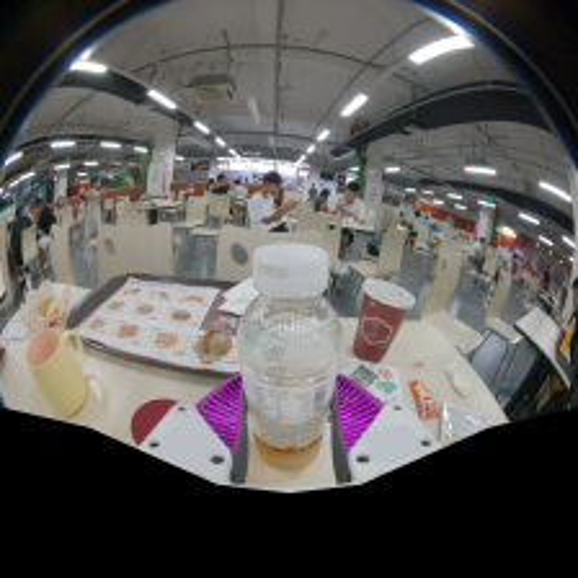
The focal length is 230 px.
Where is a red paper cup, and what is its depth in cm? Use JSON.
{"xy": [385, 305], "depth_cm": 31.1}
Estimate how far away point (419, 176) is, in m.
6.319
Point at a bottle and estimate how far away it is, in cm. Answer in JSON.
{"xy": [290, 339], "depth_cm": 9.3}
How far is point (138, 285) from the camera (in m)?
0.478
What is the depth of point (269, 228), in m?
2.414
